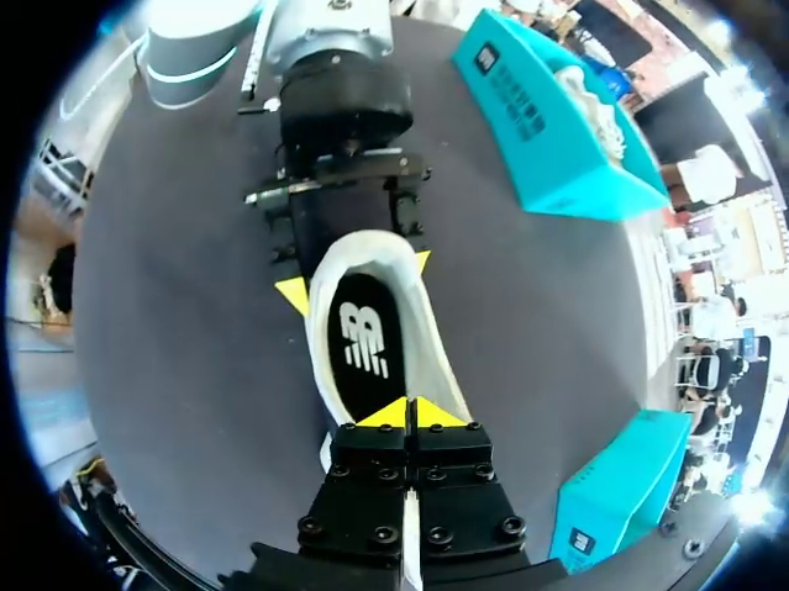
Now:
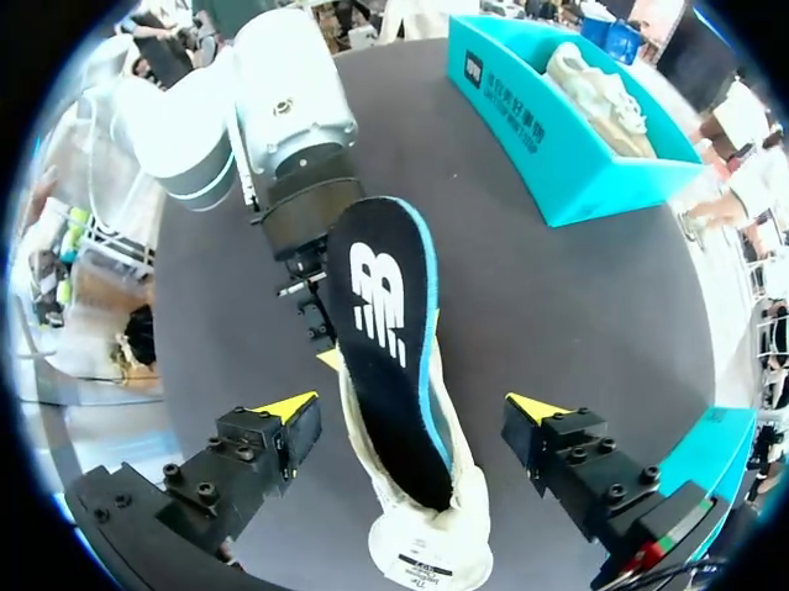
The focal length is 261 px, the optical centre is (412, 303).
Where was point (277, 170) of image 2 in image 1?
[297, 63]
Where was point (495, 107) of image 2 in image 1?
[497, 96]
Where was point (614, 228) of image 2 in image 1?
[577, 229]
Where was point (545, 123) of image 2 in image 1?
[547, 118]
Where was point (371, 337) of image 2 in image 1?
moved
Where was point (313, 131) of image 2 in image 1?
[358, 36]
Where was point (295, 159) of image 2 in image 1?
[327, 55]
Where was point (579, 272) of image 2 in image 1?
[545, 257]
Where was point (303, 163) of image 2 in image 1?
[335, 60]
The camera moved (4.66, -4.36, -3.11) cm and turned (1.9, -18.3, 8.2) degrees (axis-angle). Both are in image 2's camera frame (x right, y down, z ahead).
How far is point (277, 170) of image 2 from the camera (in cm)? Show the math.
In image 1: (297, 63)
Lens distortion: too large to triangulate
Estimated depth ≈ 16.5 cm
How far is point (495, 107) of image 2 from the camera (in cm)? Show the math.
In image 1: (497, 96)
Lens distortion: too large to triangulate
Estimated depth ≈ 27.0 cm
